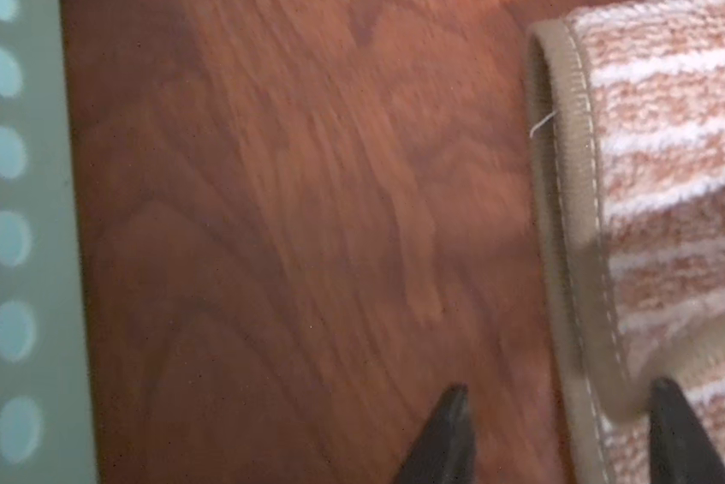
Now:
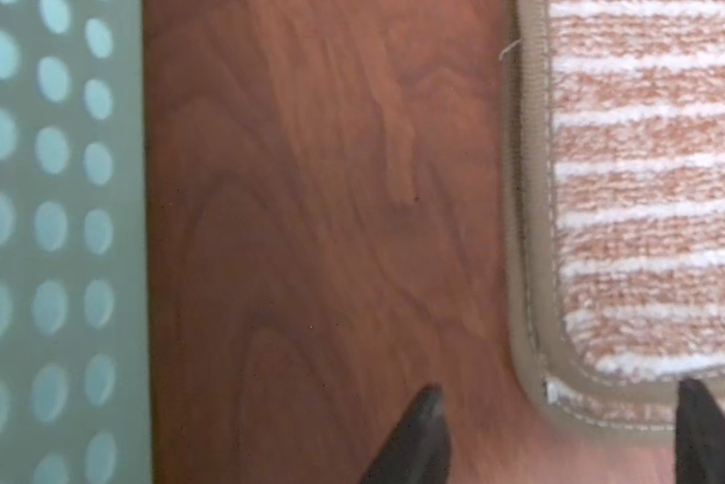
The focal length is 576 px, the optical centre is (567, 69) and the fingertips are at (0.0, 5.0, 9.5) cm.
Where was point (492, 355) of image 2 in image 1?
out of view
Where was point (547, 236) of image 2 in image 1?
[608, 346]
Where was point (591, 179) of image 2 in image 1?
[652, 270]
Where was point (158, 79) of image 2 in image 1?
[97, 185]
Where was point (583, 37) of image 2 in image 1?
[635, 108]
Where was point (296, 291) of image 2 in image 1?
[300, 449]
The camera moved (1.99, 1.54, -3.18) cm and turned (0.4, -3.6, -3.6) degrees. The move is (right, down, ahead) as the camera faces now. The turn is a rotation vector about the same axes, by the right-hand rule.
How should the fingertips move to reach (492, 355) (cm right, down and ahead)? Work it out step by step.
Same point in image 1: out of view, so can't triangulate
Estimated depth ≈ 15.3 cm
Right of the camera ≈ -2.0 cm
Down from the camera ≈ 7.1 cm
From the fingertips = (right, down, depth) − fingertips = (-2.0, 7.1, 15.3) − (0.0, 5.0, 9.5) = (-2.0, 2.1, 5.8) cm
Would closing now pinch that exact spot? no
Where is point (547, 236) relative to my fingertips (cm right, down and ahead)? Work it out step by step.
Same point in image 1: (608, 346)
Lens distortion: small
Corrected for the turn = (608, 346) rotated by (-0.4, 3.6, 3.6) degrees = (627, 356)
Parallax in y = 356 − 236 = 120 px
Pixels from centre = 356 − 69 = 287 px
Depth = (focal length × move down − pixels from centre × move ahead) / parallax = (576 × 1.54 − 287 × (-3.18)) / 120 = (887.04 − (-912.66)) / 120 = 1799.7 / 120 = 15.0 cm
Right of the camera ≈ -0.5 cm
Down from the camera ≈ 4.1 cm
From the fingertips = (right, down, depth) − fingertips = (-0.5, 4.1, 15.0) − (0.0, 5.0, 9.5) = (-0.5, -0.9, 5.5) cm
Would closing now pinch that exact spot? no
